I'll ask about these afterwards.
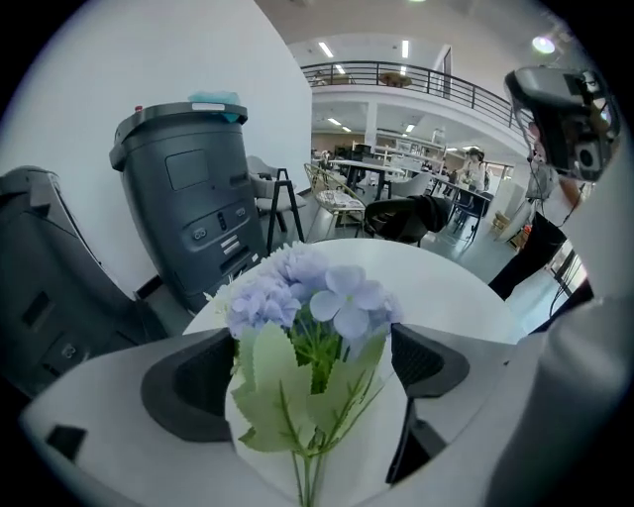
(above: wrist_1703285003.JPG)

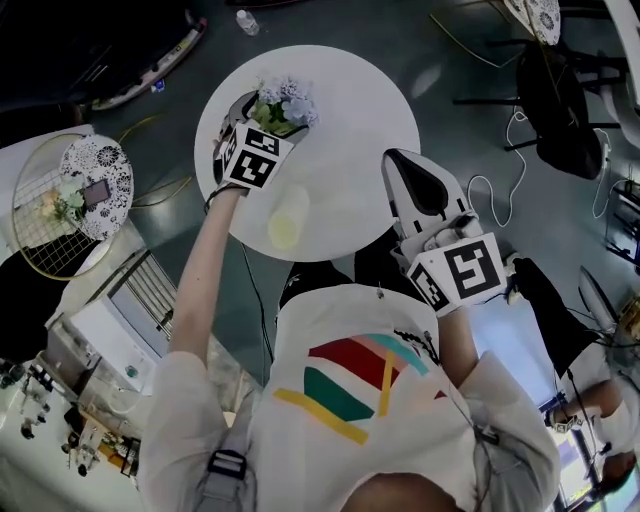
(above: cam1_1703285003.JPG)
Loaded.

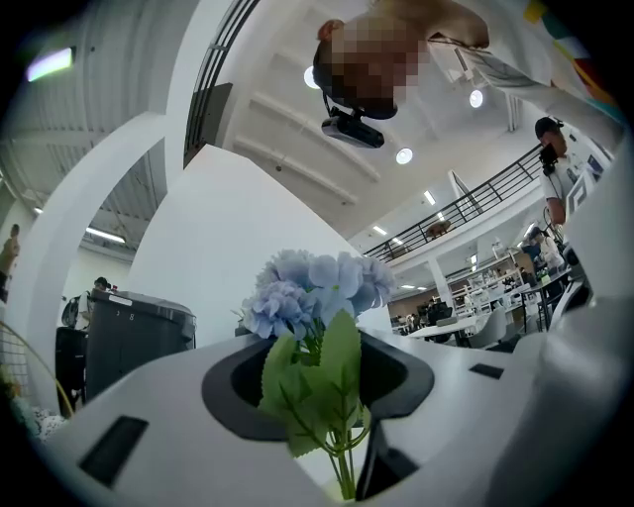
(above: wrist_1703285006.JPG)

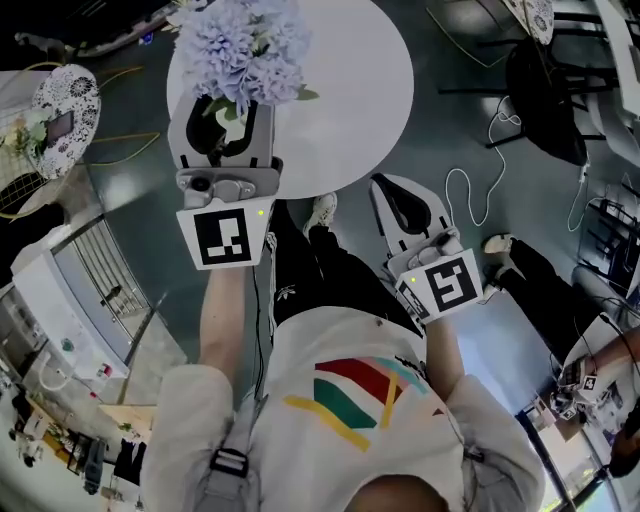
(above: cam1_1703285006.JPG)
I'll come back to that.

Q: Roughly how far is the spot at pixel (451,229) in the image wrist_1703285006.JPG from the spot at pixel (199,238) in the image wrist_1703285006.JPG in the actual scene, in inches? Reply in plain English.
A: My estimate is 274.3 inches.
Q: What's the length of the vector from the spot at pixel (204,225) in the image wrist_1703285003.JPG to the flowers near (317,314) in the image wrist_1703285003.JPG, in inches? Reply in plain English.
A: The distance is about 25.6 inches.
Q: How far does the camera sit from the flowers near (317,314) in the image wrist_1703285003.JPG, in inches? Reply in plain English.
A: About 3.6 inches.
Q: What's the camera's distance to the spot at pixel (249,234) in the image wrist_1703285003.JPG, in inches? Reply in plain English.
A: I'd estimate 30.8 inches.
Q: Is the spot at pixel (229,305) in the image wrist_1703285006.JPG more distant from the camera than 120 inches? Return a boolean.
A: false
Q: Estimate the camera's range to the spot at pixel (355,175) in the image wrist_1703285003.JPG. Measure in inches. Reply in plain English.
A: Roughly 57.3 inches.
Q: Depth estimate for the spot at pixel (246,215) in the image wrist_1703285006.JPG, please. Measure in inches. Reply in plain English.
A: The depth is 72.4 inches.
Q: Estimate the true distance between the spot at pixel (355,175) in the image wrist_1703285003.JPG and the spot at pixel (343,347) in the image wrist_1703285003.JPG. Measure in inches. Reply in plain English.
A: roughly 66.5 inches
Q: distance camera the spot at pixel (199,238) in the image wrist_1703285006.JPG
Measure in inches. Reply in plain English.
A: It's roughly 54.0 inches from the lens.
